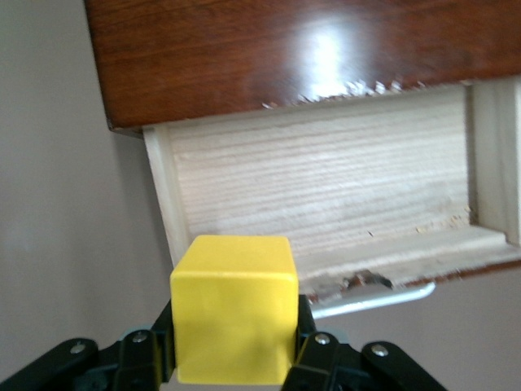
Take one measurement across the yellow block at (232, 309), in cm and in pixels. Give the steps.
True span ≈ 4.8 cm
Endpoints: (172, 309), (297, 309)
Span in pixels = 297 - 172 = 125 px
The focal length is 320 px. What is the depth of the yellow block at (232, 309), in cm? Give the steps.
Depth = focal length * true span / span in pixels = 320 * 4.8 / 125 = 12.3 cm
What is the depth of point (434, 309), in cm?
46.5
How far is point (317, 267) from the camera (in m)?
0.296
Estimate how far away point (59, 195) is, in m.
0.386
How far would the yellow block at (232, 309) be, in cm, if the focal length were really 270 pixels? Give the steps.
Depth = focal length * true span / span in pixels = 270 * 4.8 / 125 = 10.4 cm
